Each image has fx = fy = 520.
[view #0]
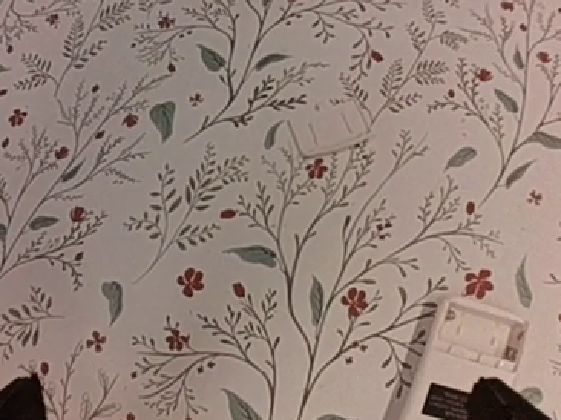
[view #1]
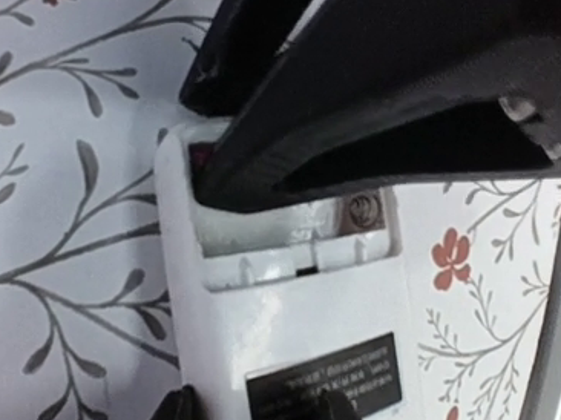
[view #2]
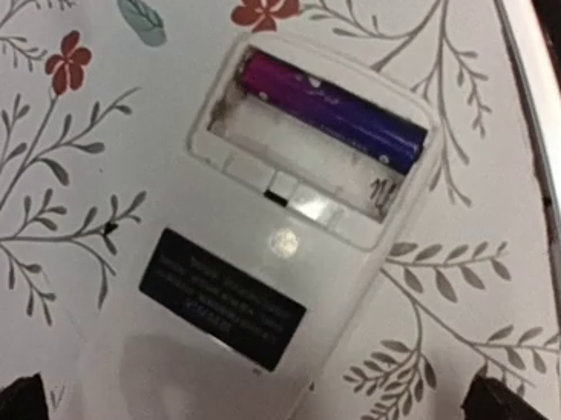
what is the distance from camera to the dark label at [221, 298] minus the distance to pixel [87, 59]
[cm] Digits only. -2.8
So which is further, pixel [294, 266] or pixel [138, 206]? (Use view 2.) pixel [138, 206]
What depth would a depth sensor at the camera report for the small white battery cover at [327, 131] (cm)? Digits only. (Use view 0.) 34.0
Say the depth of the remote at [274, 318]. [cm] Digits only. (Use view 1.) 9.9
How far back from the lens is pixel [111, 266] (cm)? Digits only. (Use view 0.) 31.4
